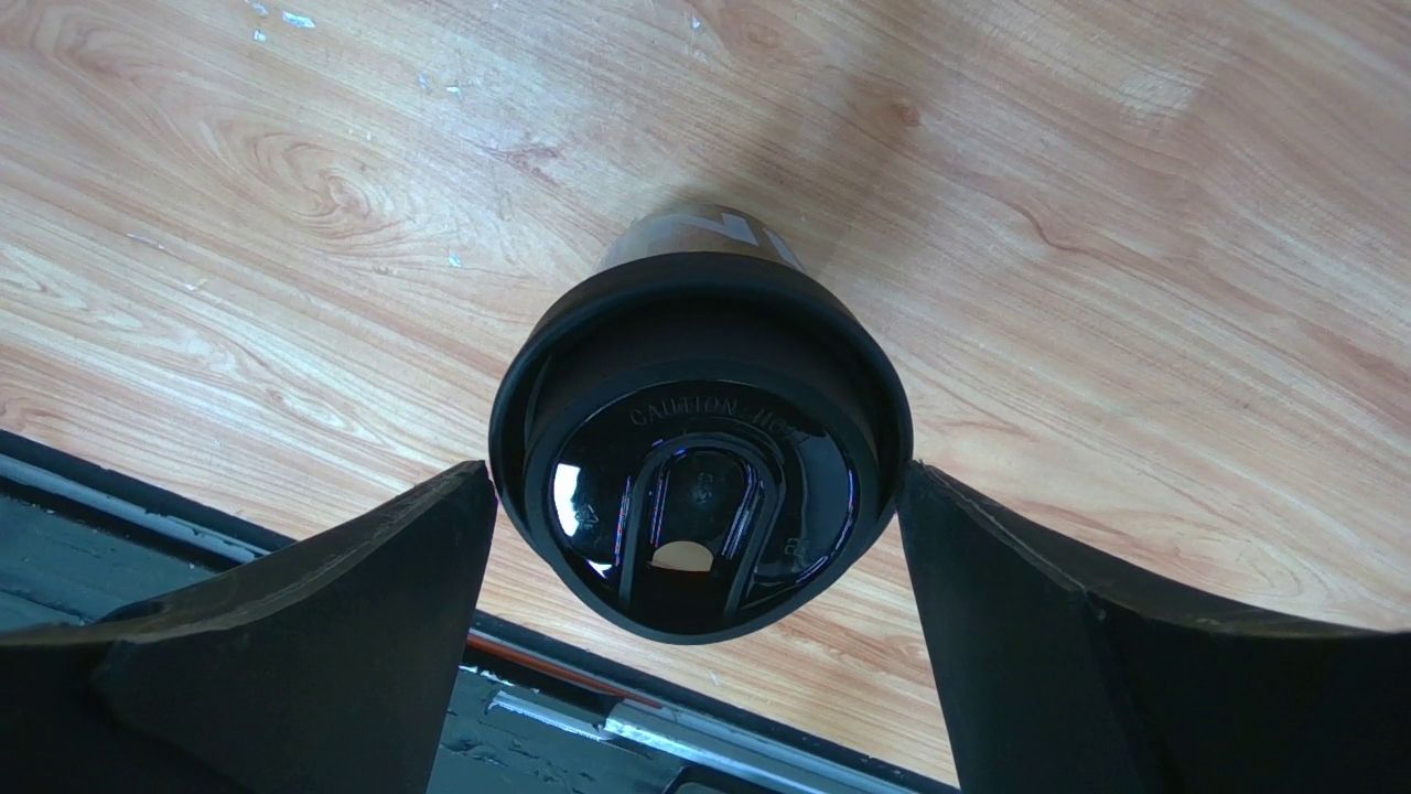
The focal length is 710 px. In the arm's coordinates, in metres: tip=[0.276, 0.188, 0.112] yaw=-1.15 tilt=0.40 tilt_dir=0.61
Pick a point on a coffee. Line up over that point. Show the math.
Coffee: at (706, 414)
Where the gripper would land: (693, 475)
Error right in the image ≈ 0.004 m
Error up in the image ≈ 0.023 m
Image right, in the arm's axes = (cos(yaw), sin(yaw)) = (cos(-1.15), sin(-1.15)) = (0.408, -0.913)
Image up, in the arm's axes = (-sin(yaw), cos(yaw)) = (0.913, 0.408)
Move = error right × image right + error up × image up = 0.004 × (0.408, -0.913) + 0.023 × (0.913, 0.408) = (0.023, 0.006) m
Target = tip + move = (0.276, 0.188) + (0.023, 0.006) = (0.299, 0.194) m
Length of the move = √(0.023² + 0.006²) = 0.024 m
Lined up already (within 0.02 m)? 0.024 ≥ 0.02, so no
